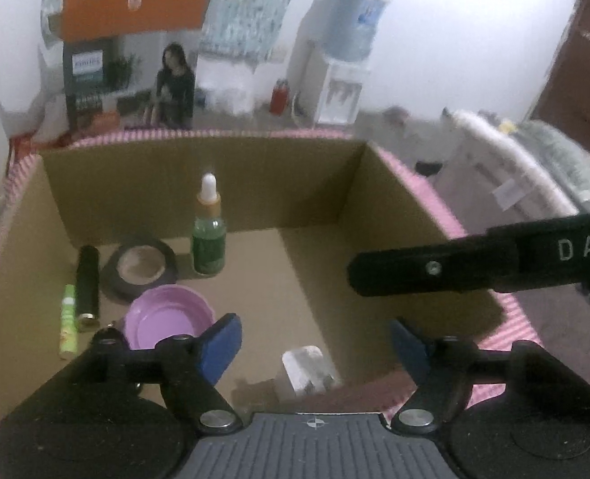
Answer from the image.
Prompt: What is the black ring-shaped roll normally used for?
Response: Taping or insulating things

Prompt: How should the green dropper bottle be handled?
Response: Grip it gently around its body and keep it upright so it doesn't break or leak.

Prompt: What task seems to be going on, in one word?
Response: Grasping

Prompt: Depth estimate for pixel (552, 299), please. A rough figure will do. Reply in plain English.
Response: 479 millimeters from the camera.

